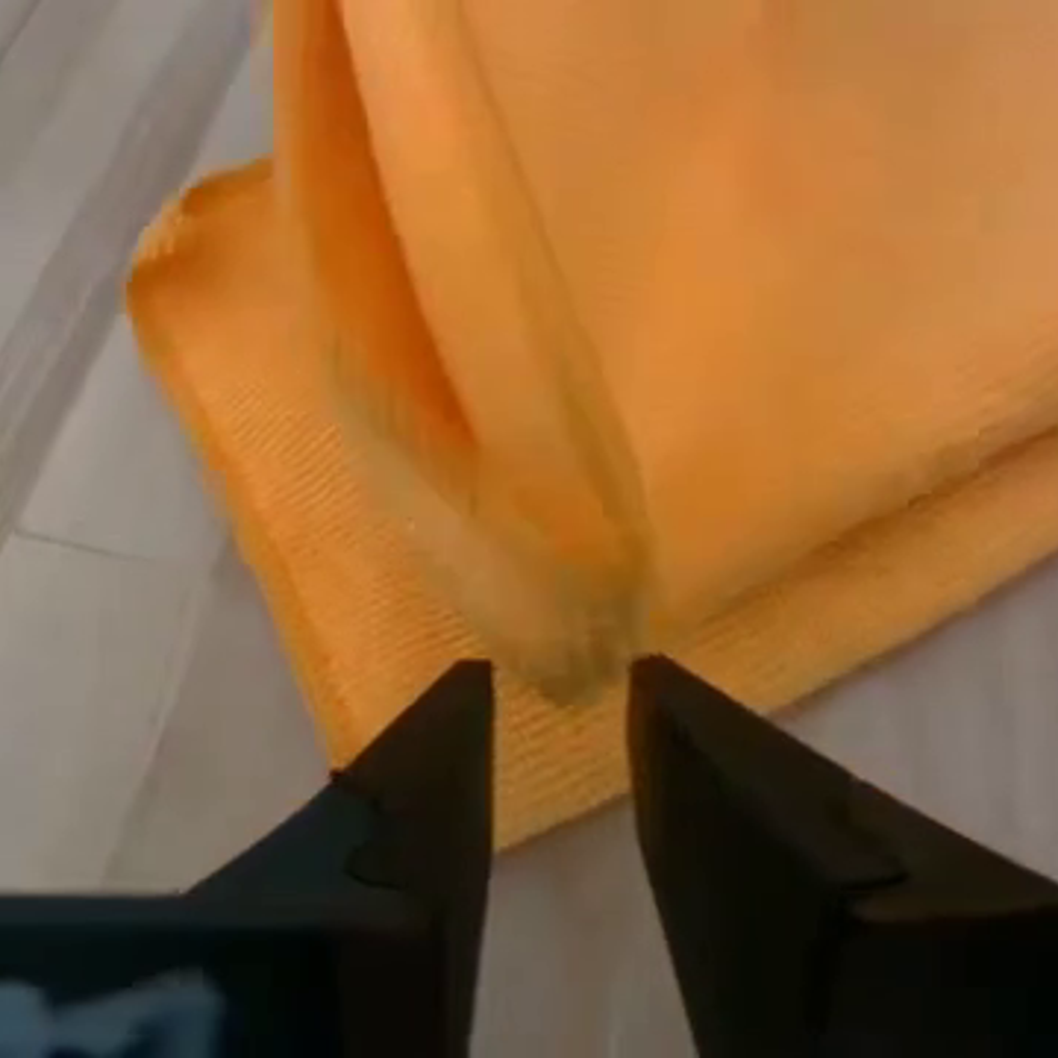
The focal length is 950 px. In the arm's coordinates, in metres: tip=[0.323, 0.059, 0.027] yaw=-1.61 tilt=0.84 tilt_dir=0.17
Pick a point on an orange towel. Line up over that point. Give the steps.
Orange towel: at (706, 310)
Where the gripper would land: (587, 747)
Gap right in the picture ~ 0.023 m
Gap up in the picture ~ 0.062 m
Picture right, in the arm's axes = (cos(yaw), sin(yaw)) = (cos(-1.61), sin(-1.61)) = (-0.039, -0.999)
Picture up, in the arm's axes = (-sin(yaw), cos(yaw)) = (0.999, -0.039)
Move = gap right * picture right + gap up * picture up = 0.023 * (-0.039, -0.999) + 0.062 * (0.999, -0.039) = (0.061, -0.025) m
Target = tip + move = (0.323, 0.059) + (0.061, -0.025) = (0.384, 0.034) m
Distance to move = sqrt(0.061**2 + (-0.025)**2) = 0.066 m
Lined up to begin with (within 0.02 m)? 0.066 >= 0.02, so no
